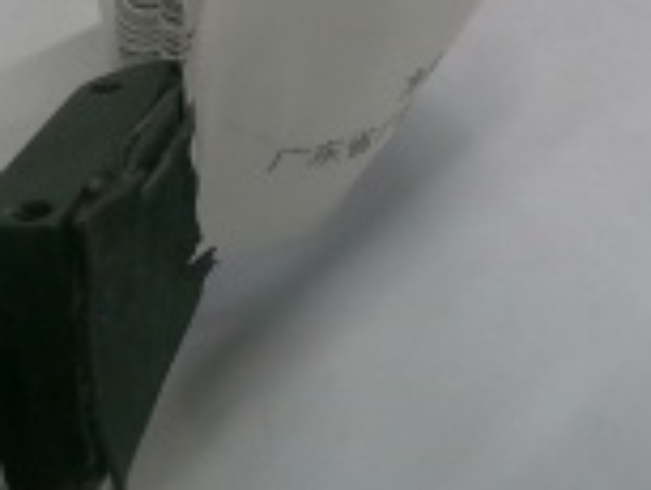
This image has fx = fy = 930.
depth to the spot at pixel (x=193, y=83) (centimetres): 9.7
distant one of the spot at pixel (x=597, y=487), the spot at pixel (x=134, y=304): spot at pixel (x=597, y=487)
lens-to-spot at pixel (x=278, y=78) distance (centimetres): 9.5
